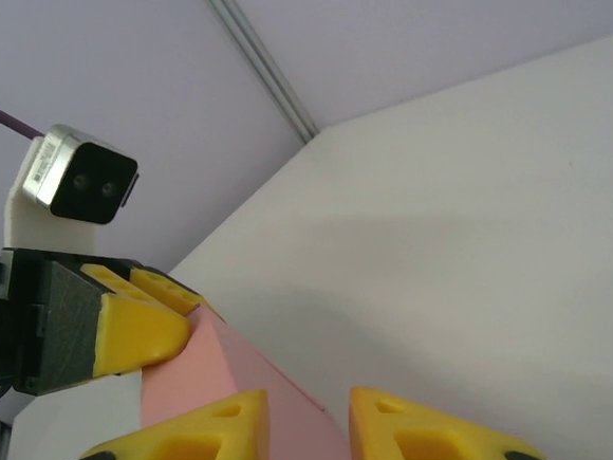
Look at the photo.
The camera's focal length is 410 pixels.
Is the box at (194,370) to your left, gripper-wise? (Y/N)
Answer:
Y
what depth is the box at (194,370) at
In centimeters, please. Number only.
Answer:
15.5
